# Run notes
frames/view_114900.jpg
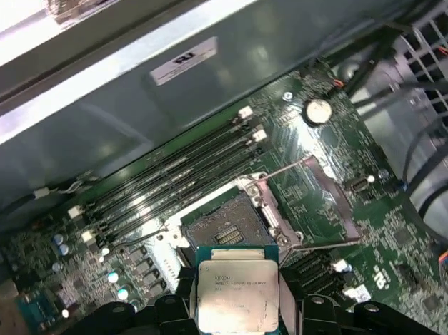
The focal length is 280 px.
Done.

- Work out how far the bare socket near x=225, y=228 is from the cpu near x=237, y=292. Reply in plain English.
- Close to 7.7 cm.
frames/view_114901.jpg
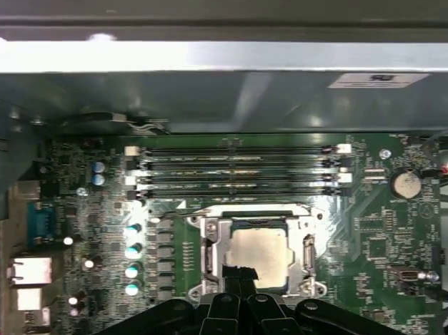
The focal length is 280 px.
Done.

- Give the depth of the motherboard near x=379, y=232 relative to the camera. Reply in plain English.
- 21.7 cm.
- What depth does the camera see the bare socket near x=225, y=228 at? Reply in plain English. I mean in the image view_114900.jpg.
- I'd say 22.3 cm.
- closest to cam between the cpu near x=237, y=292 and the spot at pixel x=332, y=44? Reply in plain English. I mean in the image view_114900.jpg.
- The cpu near x=237, y=292.
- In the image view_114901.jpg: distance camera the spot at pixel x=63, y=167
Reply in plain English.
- The depth is 20.8 cm.
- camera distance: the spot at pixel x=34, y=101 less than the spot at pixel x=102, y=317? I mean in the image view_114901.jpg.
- Yes
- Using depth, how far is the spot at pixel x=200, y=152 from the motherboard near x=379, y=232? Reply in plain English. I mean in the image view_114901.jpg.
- It's about 15.1 cm.
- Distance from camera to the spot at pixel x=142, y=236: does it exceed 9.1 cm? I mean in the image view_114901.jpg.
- Yes
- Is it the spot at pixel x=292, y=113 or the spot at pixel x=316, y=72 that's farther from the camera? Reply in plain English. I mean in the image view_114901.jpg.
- I think the spot at pixel x=292, y=113.
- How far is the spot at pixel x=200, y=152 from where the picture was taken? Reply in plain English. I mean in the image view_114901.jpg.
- 21.1 cm or so.
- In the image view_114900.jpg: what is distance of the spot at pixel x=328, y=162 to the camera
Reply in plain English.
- The depth is 23.3 cm.
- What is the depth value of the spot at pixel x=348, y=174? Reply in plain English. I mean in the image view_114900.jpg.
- The spot at pixel x=348, y=174 sits about 23.3 cm away.
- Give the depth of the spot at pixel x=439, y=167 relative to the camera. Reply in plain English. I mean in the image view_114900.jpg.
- About 24.9 cm from the camera.
